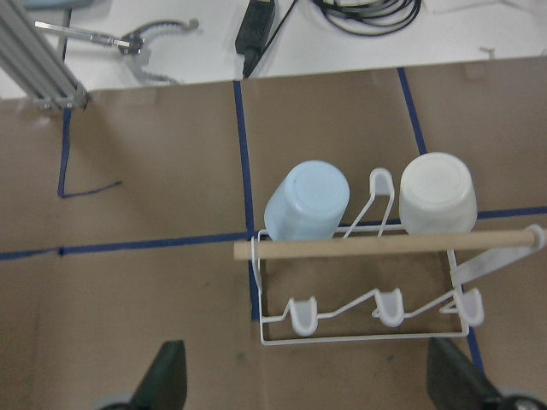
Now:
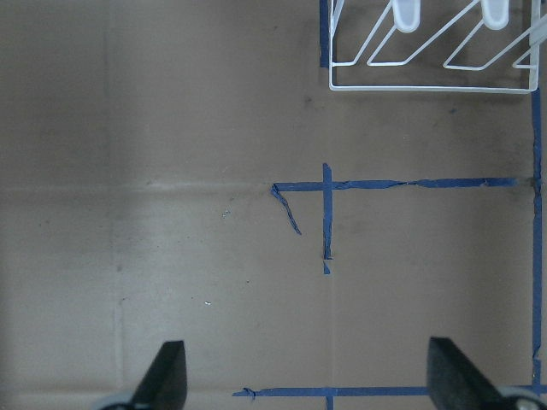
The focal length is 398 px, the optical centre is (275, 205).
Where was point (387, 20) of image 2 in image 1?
[313, 271]
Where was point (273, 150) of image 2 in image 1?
out of view
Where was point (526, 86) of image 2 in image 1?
[459, 328]
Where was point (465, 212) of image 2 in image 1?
out of view
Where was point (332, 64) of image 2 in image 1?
[262, 320]
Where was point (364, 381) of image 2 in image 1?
out of view
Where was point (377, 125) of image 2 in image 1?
[314, 379]
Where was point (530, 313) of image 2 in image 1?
out of view
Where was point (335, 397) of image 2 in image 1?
out of view
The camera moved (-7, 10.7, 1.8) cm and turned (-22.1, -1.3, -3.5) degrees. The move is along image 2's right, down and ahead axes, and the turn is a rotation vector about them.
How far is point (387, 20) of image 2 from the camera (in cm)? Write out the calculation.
In image 1: (313, 271)
Lens distortion: small
Without the rotation = (313, 271) rotated by (22.1, 1.3, 3.5) degrees = (323, 118)
Shift in y = 118 - 20 = 98 px
Pixels from centre = 118 - 205 = -87 px
Depth = (focal length * move down - pixels from centre * move ahead) / shift = (398 * 10.7 - (-87) * 1.8) / 98 = (4258.6 - (-156.6)) / 98 = 4415.2 / 98 = 45.1 cm
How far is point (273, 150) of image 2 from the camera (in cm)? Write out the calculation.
In image 1: out of view, so can't triangulate
Depth by eye ≈ 45.6 cm
